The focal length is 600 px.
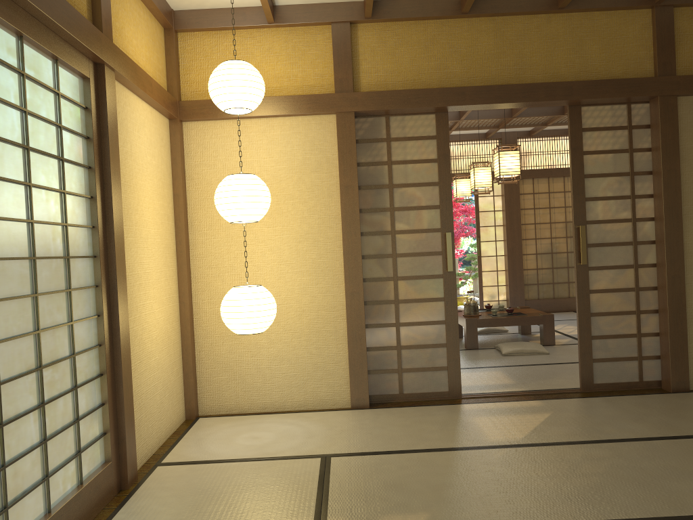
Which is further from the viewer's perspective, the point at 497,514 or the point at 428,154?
the point at 428,154

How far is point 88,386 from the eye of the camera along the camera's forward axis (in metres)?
2.90

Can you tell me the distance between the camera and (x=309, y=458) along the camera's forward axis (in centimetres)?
347

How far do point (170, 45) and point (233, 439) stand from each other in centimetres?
285

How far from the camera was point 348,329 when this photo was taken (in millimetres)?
4513

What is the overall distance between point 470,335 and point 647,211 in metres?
2.60

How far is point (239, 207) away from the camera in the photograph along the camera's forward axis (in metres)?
3.71

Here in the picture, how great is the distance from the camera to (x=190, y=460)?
11.6 feet

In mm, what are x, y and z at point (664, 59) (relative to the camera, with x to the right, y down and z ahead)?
(2375, -1500, 4486)

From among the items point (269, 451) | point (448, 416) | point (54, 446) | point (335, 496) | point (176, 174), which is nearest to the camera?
point (54, 446)

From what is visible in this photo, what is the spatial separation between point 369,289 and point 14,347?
2.81m

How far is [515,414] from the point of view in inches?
163

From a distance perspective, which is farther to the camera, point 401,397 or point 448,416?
point 401,397

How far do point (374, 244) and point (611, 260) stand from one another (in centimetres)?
185

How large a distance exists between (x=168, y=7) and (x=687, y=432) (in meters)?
4.43

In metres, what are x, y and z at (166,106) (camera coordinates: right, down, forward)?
(-1.24, -1.06, 4.15)

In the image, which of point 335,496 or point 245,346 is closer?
point 335,496

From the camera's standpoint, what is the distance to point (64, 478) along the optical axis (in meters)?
2.61

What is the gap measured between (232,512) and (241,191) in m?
1.84

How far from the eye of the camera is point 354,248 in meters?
4.50

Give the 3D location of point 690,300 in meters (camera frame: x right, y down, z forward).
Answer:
(2.62, 0.31, 4.57)

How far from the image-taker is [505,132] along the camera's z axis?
979 centimetres

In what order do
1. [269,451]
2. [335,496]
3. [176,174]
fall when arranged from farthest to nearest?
[176,174] > [269,451] > [335,496]
